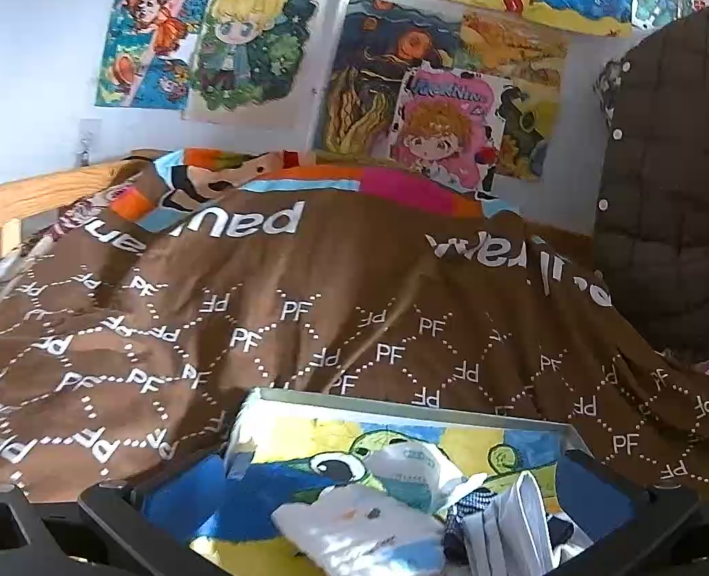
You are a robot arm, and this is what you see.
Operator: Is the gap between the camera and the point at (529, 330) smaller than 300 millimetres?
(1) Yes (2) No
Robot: 2
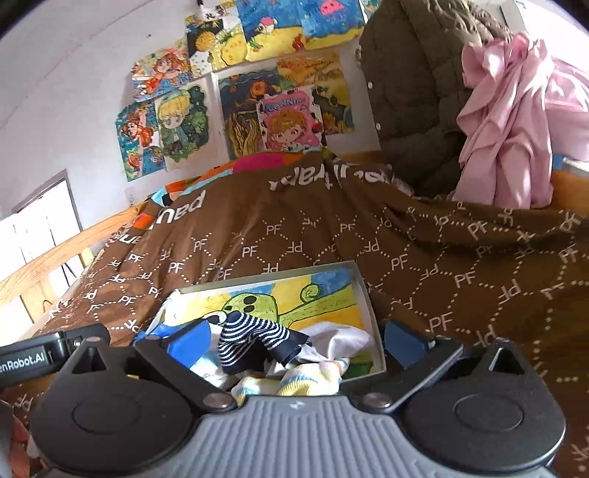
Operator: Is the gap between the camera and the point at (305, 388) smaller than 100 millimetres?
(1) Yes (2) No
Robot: 2
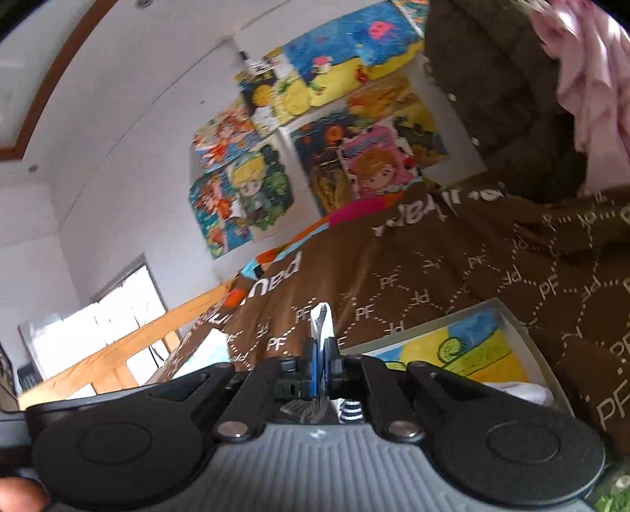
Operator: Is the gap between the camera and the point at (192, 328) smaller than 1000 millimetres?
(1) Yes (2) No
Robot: 1
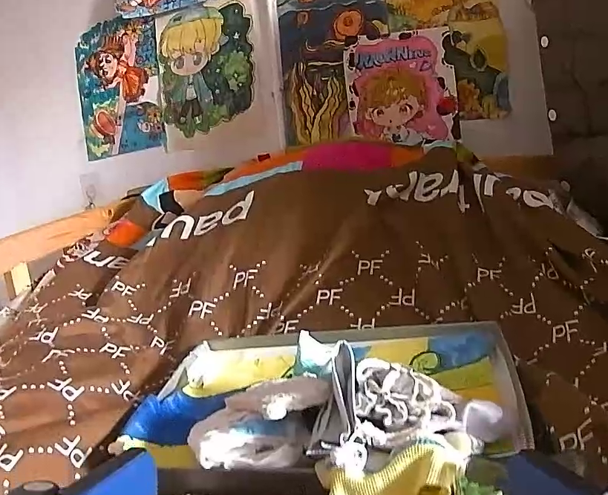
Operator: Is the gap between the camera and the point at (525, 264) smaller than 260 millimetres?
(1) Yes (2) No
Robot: 2
